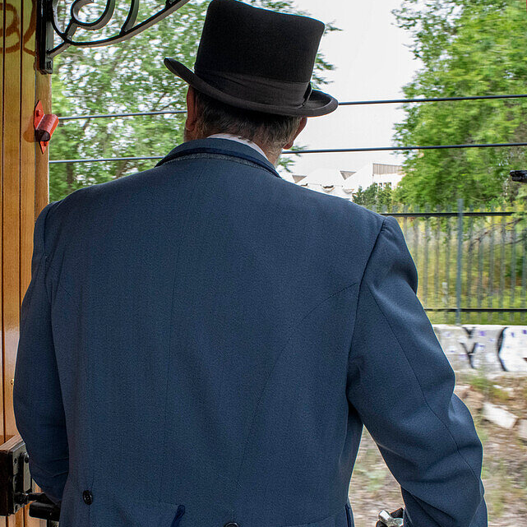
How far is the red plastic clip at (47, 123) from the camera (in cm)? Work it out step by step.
Opposite edges: (38, 100), (42, 153)
True size ≈ 13.8 cm
Size in pixels = sqrt((42 - 38)^2 + (153 - 100)^2) = 53 px
Focal length ≈ 730 px
Depth = focal length * true size / size in pixels = 730 * 13.8 / 53 = 190.1 cm
